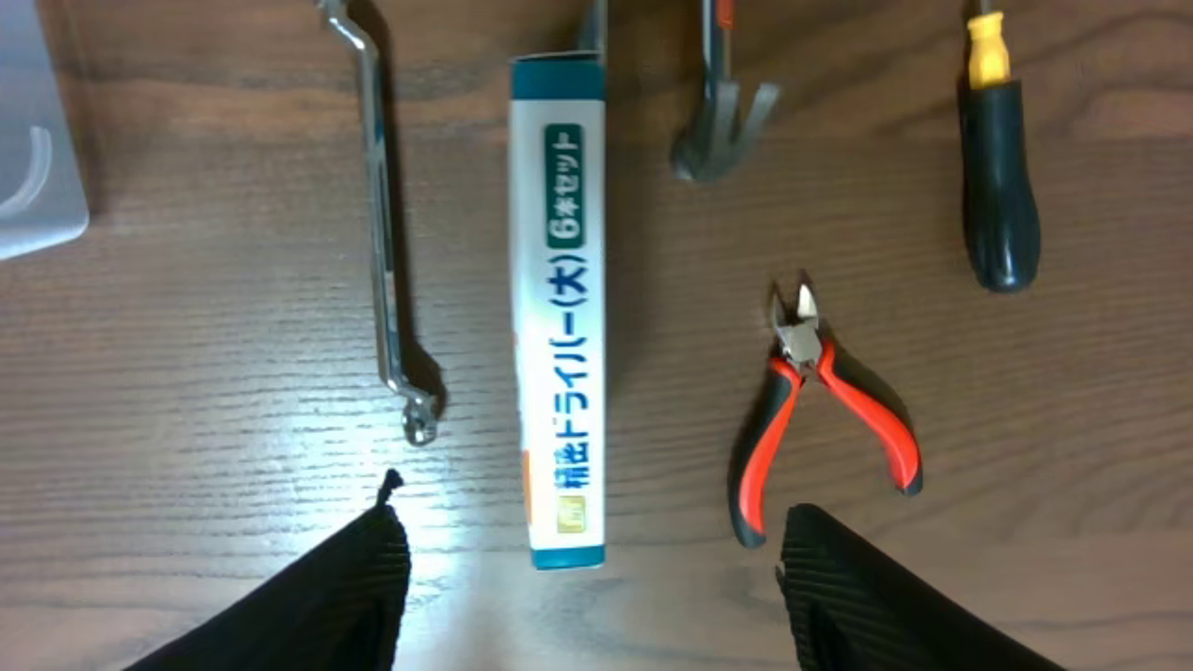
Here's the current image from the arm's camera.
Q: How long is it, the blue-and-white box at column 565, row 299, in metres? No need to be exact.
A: 0.13 metres
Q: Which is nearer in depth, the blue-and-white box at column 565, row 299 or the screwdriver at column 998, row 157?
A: the blue-and-white box
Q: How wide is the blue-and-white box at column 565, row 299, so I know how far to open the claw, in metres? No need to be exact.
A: 0.02 metres
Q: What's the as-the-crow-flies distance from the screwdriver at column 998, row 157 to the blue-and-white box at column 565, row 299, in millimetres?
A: 174 millimetres
